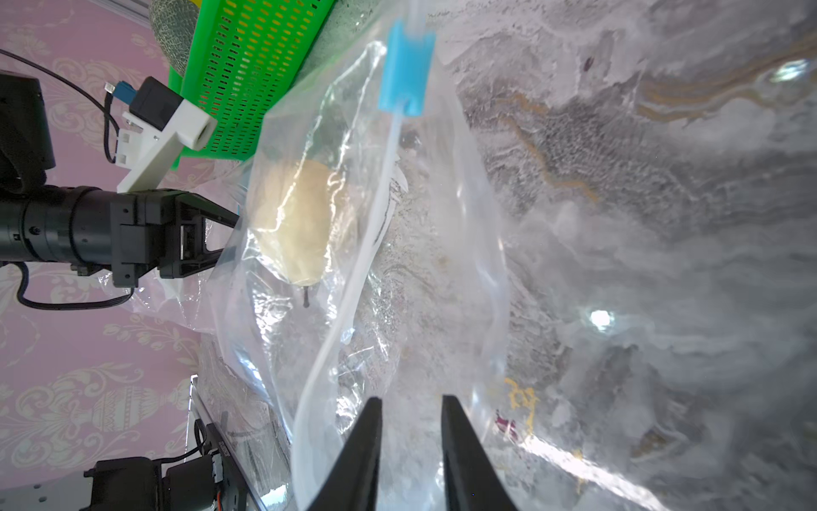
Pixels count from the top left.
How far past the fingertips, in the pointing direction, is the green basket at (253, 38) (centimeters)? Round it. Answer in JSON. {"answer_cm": 26}
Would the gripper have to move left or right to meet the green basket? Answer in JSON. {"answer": "left"}
